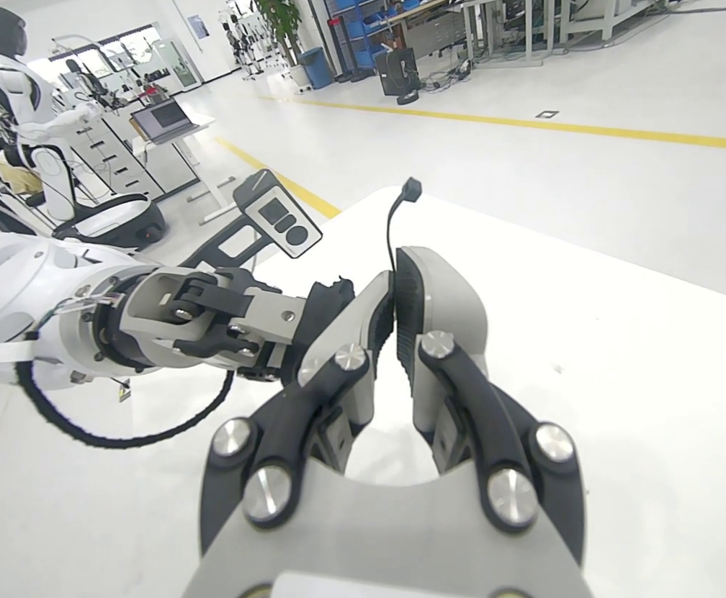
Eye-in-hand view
Let me know whether the surface at <329, 474> is farther from the camera than 0.1 m. Reply YES or NO.
=> NO
How far back from the surface at <639, 127> is the surface at <565, 116> along the optical axis, in m? No need to be exact.
=> 0.4 m farther.
For the surface at <502, 148> and the surface at <563, 327>, how much farther from the camera is the first, in m? No need to be exact.
=> The surface at <502, 148> is farther by 1.7 m.
how far is the surface at <563, 327> from the surface at <329, 474> in real life
Answer in m. No need to be exact.
=> Looks like 0.4 m.
Which sits further from the lens, the surface at <594, 313> or the surface at <480, 206>?
=> I think the surface at <480, 206>.
